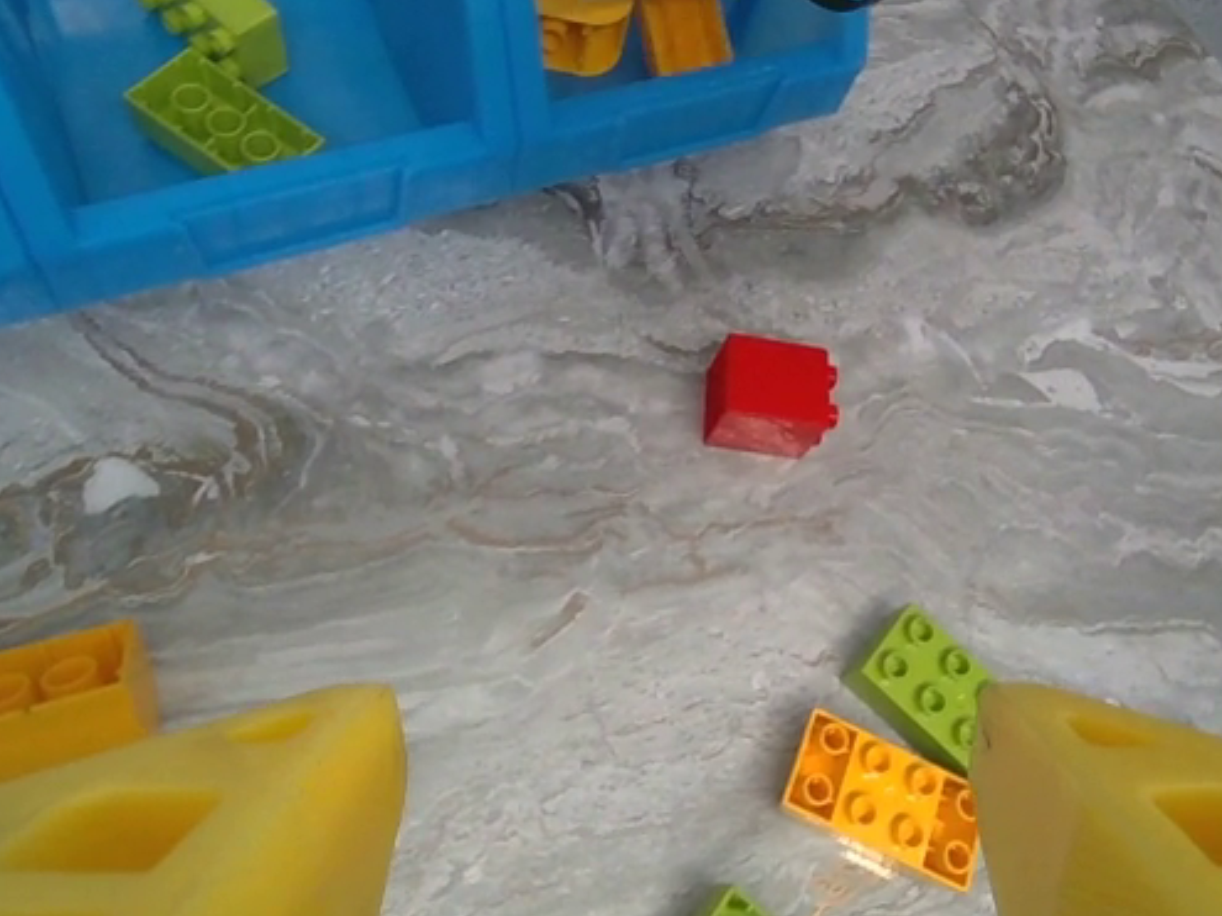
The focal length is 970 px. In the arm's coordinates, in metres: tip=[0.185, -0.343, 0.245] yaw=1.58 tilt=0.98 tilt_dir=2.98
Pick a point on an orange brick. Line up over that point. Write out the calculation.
Orange brick: pixel (38, 699)
Where the gripper would land: (490, 859)
Gap right in the picture ≈ -0.126 m
Gap up in the picture ≈ 0.034 m
Picture right, in the arm's axes = (cos(yaw), sin(yaw)) = (cos(1.58), sin(1.58)) = (-0.009, 1.000)
Picture up, in the arm's axes = (-sin(yaw), cos(yaw)) = (-1.000, -0.009)
Move = gap right × picture right + gap up × picture up = -0.126 × (-0.009, 1.000) + 0.034 × (-1.000, -0.009) = (-0.033, -0.126) m
Goal = tip + move = (0.185, -0.343) + (-0.033, -0.126) = (0.152, -0.469) m
Distance to move = √((-0.033)² + (-0.126)²) = 0.130 m
Lined up before moving (within 0.02 m)? 0.130 ≥ 0.02, so no
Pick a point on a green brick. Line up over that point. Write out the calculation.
Green brick: pixel (922, 680)
Where the gripper would land: (490, 859)
Gap right in the picture ≈ 0.135 m
Gap up in the picture ≈ 0.055 m
Picture right, in the arm's axes = (cos(yaw), sin(yaw)) = (cos(1.58), sin(1.58)) = (-0.009, 1.000)
Picture up, in the arm's axes = (-sin(yaw), cos(yaw)) = (-1.000, -0.009)
Move = gap right × picture right + gap up × picture up = 0.135 × (-0.009, 1.000) + 0.055 × (-1.000, -0.009) = (-0.056, 0.135) m
Goal = tip + move = (0.185, -0.343) + (-0.056, 0.135) = (0.129, -0.208) m
Distance to move = √((-0.056)² + 0.135²) = 0.146 m
Lined up before moving (within 0.02 m)? 0.146 ≥ 0.02, so no
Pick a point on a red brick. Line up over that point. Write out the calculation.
Red brick: pixel (766, 393)
Where the gripper would land: (490, 859)
Gap right in the picture ≈ 0.078 m
Gap up in the picture ≈ 0.146 m
Picture right, in the arm's axes = (cos(yaw), sin(yaw)) = (cos(1.58), sin(1.58)) = (-0.009, 1.000)
Picture up, in the arm's axes = (-sin(yaw), cos(yaw)) = (-1.000, -0.009)
Move = gap right × picture right + gap up × picture up = 0.078 × (-0.009, 1.000) + 0.146 × (-1.000, -0.009) = (-0.147, 0.077) m
Goal = tip + move = (0.185, -0.343) + (-0.147, 0.077) = (0.038, -0.266) m
Distance to move = √((-0.147)² + 0.077²) = 0.166 m
Lined up before moving (within 0.02 m)? 0.166 ≥ 0.02, so no
